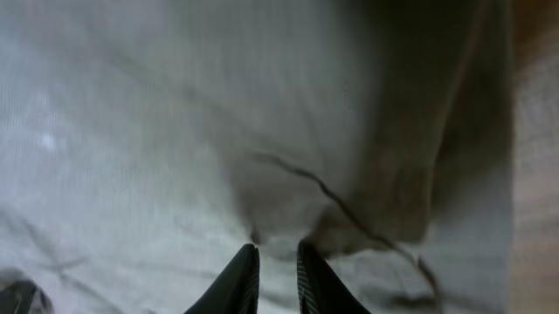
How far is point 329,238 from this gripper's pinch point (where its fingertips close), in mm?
19

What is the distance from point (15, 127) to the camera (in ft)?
0.39

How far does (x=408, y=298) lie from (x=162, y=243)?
0.11m

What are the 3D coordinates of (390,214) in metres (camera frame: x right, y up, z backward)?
(0.031, -0.016, -0.077)

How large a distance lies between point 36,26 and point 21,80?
2.8cm

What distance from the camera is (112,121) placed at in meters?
0.09

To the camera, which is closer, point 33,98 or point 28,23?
point 28,23

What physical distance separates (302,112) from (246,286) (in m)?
0.05

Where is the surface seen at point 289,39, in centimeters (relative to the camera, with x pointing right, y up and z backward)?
(0.3, 2.4, -5.7)

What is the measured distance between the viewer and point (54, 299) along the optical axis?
0.712 ft

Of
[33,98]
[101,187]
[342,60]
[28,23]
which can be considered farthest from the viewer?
[101,187]

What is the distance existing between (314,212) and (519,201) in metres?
0.05

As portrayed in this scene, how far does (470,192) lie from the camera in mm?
65

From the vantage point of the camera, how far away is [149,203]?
11.7 centimetres

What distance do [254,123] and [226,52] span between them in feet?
0.06

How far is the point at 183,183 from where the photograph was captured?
0.10 m

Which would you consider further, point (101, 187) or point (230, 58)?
point (101, 187)

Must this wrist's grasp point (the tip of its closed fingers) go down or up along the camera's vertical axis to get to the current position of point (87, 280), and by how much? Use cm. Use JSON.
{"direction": "down", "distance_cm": 5.3}

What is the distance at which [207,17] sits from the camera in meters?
0.06

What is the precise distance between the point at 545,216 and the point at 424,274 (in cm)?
3.6

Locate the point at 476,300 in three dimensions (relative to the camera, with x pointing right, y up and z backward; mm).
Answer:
(62, -45, -88)

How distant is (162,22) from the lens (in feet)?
0.21

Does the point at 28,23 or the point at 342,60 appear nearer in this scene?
the point at 342,60

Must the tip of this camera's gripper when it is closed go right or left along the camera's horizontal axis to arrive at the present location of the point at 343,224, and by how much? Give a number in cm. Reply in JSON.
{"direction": "right", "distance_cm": 2.0}

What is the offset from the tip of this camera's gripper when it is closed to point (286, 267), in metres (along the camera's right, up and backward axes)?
(0.004, -0.008, -0.014)

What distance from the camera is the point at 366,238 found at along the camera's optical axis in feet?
0.28

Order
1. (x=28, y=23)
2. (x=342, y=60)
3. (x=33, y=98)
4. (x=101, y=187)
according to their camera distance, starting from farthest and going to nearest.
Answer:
(x=101, y=187) > (x=33, y=98) > (x=28, y=23) > (x=342, y=60)
